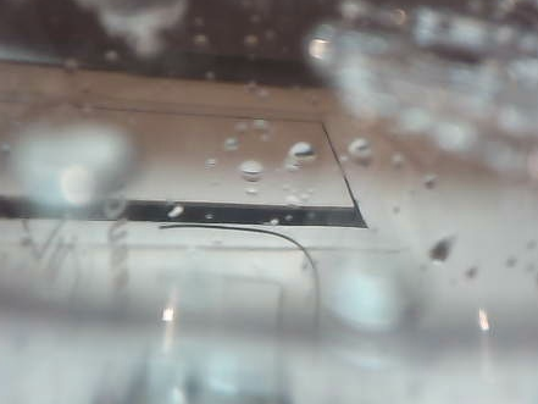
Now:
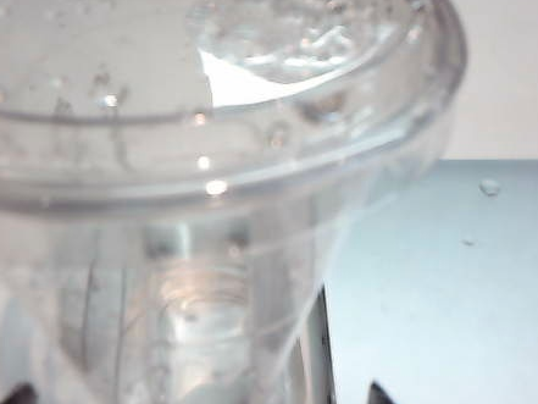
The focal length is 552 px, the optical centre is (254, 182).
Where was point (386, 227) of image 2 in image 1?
out of view
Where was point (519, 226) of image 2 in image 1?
out of view
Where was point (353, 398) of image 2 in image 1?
out of view
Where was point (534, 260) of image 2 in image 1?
out of view
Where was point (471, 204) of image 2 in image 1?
out of view
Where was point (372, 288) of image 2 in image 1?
out of view
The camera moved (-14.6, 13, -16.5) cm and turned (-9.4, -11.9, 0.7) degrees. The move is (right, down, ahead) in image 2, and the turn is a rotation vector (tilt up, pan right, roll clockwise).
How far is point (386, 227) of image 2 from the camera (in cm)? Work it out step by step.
Match in image 1: out of view, so can't triangulate
Depth ≈ 21.5 cm
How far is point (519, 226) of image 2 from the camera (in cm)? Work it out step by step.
Match in image 1: out of view, so can't triangulate
Depth ≈ 21.5 cm
